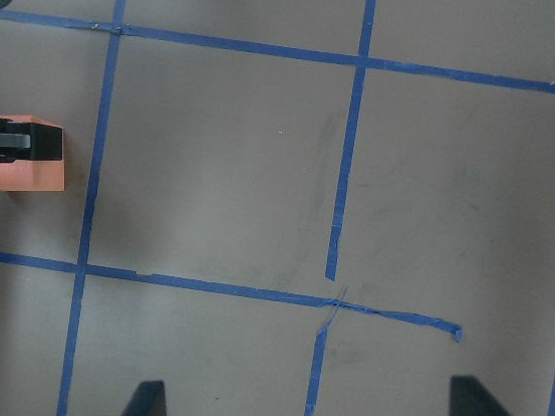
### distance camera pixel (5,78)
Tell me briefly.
Along the camera's viewing axis, pixel (5,78) is 456 millimetres out.

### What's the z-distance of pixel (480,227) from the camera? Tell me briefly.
The camera's distance to pixel (480,227) comes out to 455 millimetres.

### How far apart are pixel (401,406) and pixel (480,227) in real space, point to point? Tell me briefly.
The distance from pixel (401,406) to pixel (480,227) is 191 millimetres.

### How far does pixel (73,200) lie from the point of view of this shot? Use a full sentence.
From the viewpoint of this photo, pixel (73,200) is 456 millimetres away.

